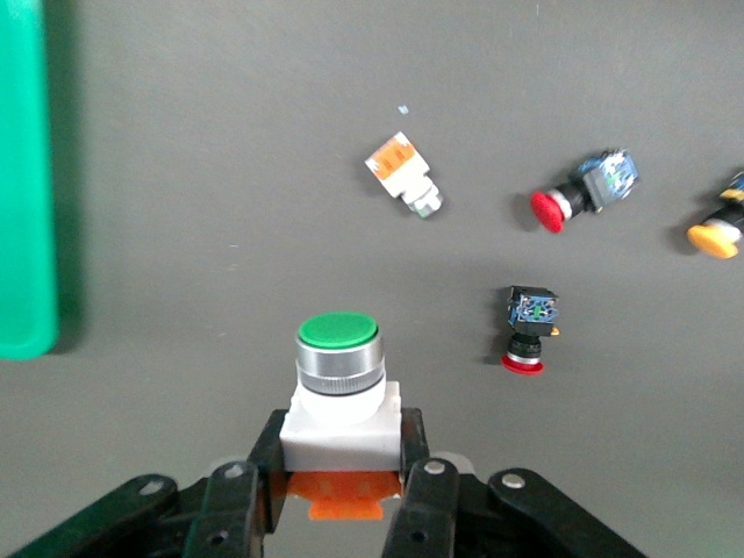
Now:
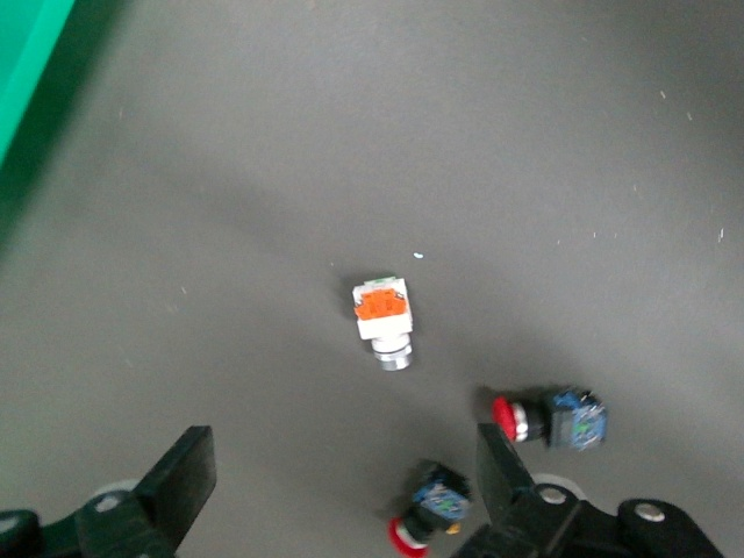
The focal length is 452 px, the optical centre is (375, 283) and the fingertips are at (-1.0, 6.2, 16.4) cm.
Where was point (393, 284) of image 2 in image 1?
[394, 138]
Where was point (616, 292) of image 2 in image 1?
[584, 48]
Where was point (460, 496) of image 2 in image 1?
[546, 298]
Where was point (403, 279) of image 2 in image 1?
[401, 132]
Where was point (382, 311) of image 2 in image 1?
[396, 163]
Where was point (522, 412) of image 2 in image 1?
[559, 193]
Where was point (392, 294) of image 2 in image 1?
[398, 146]
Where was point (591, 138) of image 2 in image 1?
out of view
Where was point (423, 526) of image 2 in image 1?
[528, 342]
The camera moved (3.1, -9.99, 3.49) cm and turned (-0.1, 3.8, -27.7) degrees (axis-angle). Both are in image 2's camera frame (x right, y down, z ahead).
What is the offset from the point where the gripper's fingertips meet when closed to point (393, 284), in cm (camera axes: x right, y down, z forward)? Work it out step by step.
Same point in image 1: (394, 138)
Lens distortion: small
With the camera's turn undone = (394, 138) rotated by (0.1, -3.8, 27.7) degrees = (430, 156)
Shift in y = 156 - 284 = -128 px
Pixels from centre = 156 - 283 = -127 px
Depth = (focal length * move down - pixels from centre * move ahead) / shift = (452 * (-9.99) - (-127) * 3.49) / (-128) = (-4515.48 - (-443.23)) / (-128) = -4072.25 / (-128) = 31.8 cm
Right of the camera = (x - centre x) * depth / focal length = (393 - 375) * 31.8 / 452 = 1.3 cm
Down from the camera = (y - centre y) * depth / focal length = (284 - 283) * 31.8 / 452 = 0.1 cm
Offset = (right, down, depth) - fingertips = (1.3, 0.1, 31.8) - (-1.0, 6.2, 16.4) = (2.3, -6.1, 15.4) cm
Would the fingertips close on that exact spot? no
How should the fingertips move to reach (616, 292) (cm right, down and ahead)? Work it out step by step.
Same point in image 1: (584, 48)
Lens distortion: small
With the camera's turn undone = (584, 48) rotated by (0.1, -3.8, 27.7) degrees = (631, 168)
Shift in y = 168 - 292 = -124 px
Pixels from centre = 168 - 283 = -115 px
Depth = (focal length * move down - pixels from centre * move ahead) / shift = (452 * (-9.99) - (-115) * 3.49) / (-124) = (-4515.48 - (-401.35)) / (-124) = -4114.13 / (-124) = 33.2 cm
Right of the camera: about 17.9 cm
Down from the camera: about 0.6 cm
Offset = (right, down, depth) - fingertips = (17.9, 0.6, 33.2) - (-1.0, 6.2, 16.4) = (18.9, -5.6, 16.8) cm
Would the fingertips close on that exact spot? no
